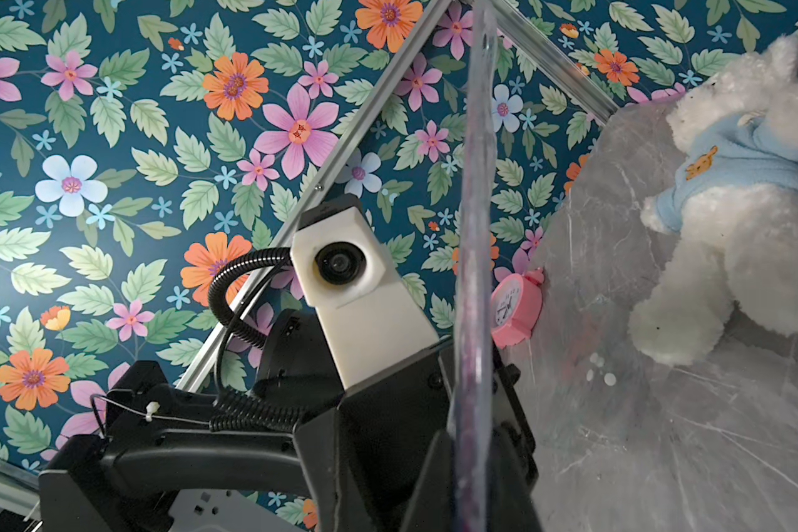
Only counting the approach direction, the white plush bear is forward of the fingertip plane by 303mm.
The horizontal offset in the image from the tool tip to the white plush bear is 257mm right.
